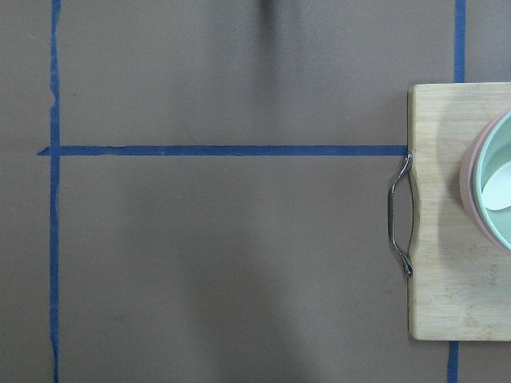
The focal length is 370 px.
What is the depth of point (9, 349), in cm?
38.8
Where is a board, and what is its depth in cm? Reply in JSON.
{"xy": [460, 282], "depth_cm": 34.2}
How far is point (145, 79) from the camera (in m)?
0.37
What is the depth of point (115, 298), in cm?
37.9
